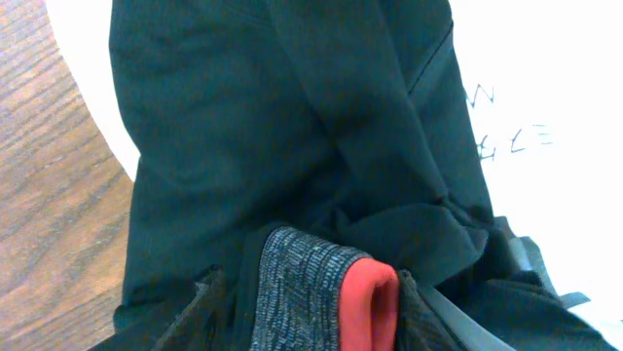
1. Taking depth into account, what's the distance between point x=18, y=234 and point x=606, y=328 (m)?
About 0.281 m apart.
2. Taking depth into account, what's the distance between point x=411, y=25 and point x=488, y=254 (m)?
About 0.109 m apart.
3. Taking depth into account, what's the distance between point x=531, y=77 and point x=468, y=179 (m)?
About 0.069 m apart.
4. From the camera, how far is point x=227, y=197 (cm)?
Its depth is about 13.8 cm.
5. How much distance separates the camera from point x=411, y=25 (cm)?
Close to 15.0 cm.
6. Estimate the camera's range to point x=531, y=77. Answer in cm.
16.1 cm.
